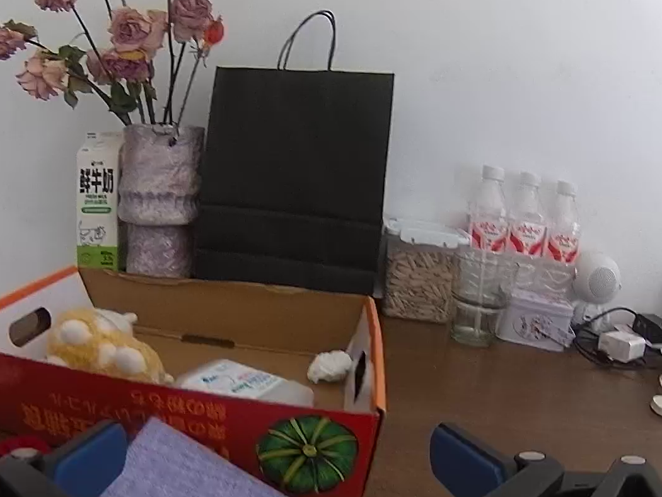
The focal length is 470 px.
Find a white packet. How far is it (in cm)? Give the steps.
Position in the image: (244, 383)
Edge pixels: (189, 371), (312, 392)
Apparent size = √((312 - 189)² + (392 - 371)²) = 125 px
Physical size ≈ 9.4 cm
Distance from the camera = focal length · physical size / apparent size = 470 · 9.4 / 125 = 35.3 cm
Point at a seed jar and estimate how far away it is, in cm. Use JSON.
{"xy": [421, 279], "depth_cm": 61.8}
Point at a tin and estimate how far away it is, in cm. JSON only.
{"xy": [534, 323], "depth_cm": 56.8}
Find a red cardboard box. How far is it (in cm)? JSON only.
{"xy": [166, 411], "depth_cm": 27.4}
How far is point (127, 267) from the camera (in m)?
0.726
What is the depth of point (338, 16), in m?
0.625
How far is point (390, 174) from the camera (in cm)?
68.8
